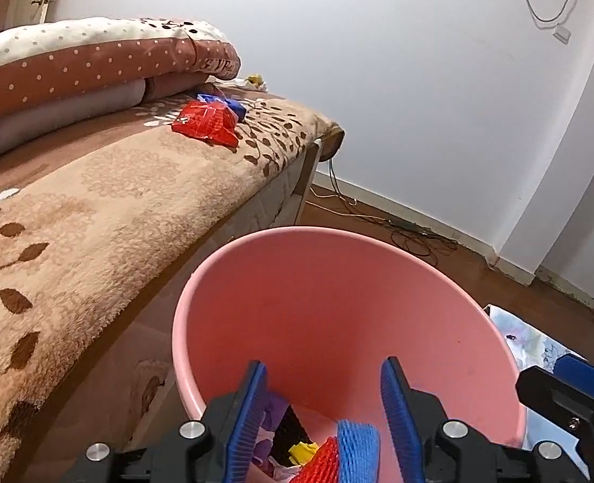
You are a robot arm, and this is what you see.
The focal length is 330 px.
### I'd like the distance from the camera to point column 113, row 47. Give it in m. Digits only.
0.34

### please estimate depth for point column 416, row 172
Give it in m. Digits only.
1.58

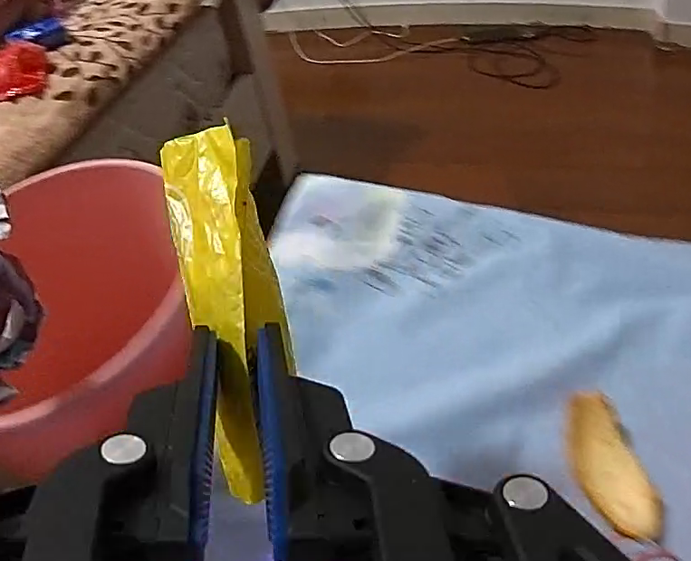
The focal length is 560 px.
### I'd like the distance from the camera to point column 79, row 276. Give it in m. Digits only.
0.40

### please estimate depth for point column 232, row 44
Give it in m. Digits only.
0.88

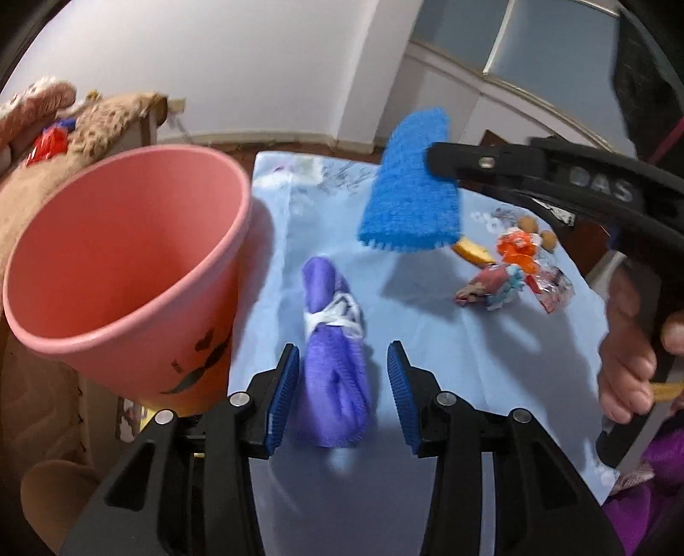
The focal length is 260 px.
### I'd like the distance from the camera to point column 245, row 431. Give it in m. Digits only.
0.06

### please estimate depth for point column 342, row 192
Give it in m. Digits only.
0.27

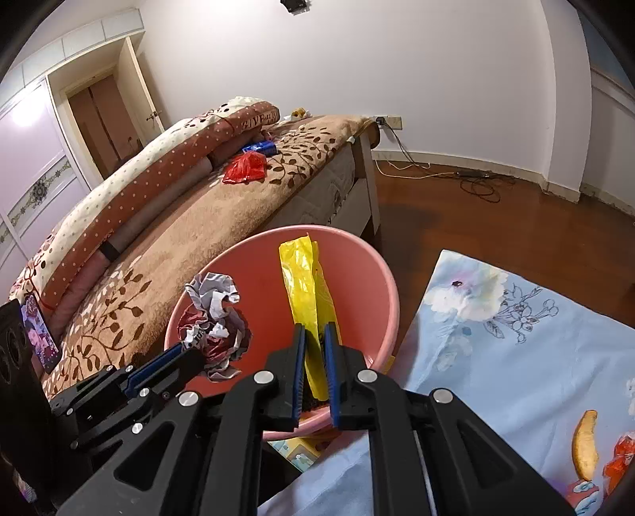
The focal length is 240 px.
### I'd like the distance from the camera to point column 374, row 209. Give it in m. Digits only.
0.95

### please estimate depth for point column 452, row 97
Give it in m. Digits only.
0.98

